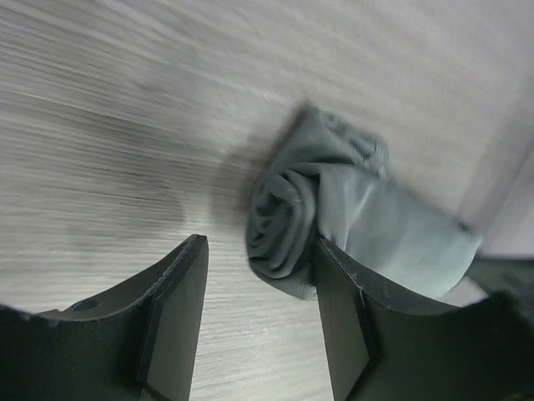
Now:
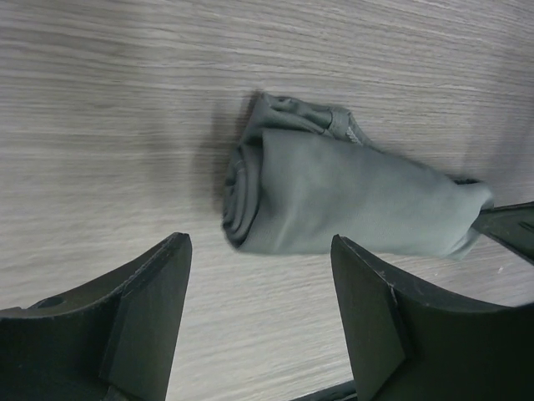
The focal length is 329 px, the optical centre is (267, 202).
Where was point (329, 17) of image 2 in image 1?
[396, 47]
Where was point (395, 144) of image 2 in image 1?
[413, 187]
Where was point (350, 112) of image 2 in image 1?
[386, 148]
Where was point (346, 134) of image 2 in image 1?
[378, 168]
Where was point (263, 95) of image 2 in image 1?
[318, 114]
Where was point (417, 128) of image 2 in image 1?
[434, 175]
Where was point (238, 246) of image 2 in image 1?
[272, 283]
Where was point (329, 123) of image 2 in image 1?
[370, 153]
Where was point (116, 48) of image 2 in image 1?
[179, 20]
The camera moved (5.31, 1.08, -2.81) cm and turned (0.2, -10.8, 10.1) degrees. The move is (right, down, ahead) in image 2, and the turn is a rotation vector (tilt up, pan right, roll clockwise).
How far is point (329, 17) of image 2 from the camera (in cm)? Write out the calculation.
Same point in image 1: (396, 47)
Lens distortion: small
With the camera's turn undone = (396, 47) rotated by (-0.2, 10.8, -10.1) degrees = (440, 7)
Shift in x = 440 - 329 = 111 px
Pixels from centre = 440 - 267 = 173 px
Depth = (focal length * move right - pixels from centre * move ahead) / shift = (329 * 5.31 - 173 * (-2.81)) / 111 = (1746.99 - (-486.13)) / 111 = 2233.12 / 111 = 20.1 cm
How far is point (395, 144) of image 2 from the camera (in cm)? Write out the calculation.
Same point in image 1: (413, 187)
Lens distortion: small
With the camera's turn undone = (413, 187) rotated by (-0.2, 10.8, -10.1) degrees = (489, 153)
Shift in x = 489 - 395 = 94 px
Pixels from centre = 489 - 267 = 222 px
Depth = (focal length * move right - pixels from centre * move ahead) / shift = (329 * 5.31 - 222 * (-2.81)) / 94 = (1746.99 - (-623.82)) / 94 = 2370.81 / 94 = 25.2 cm
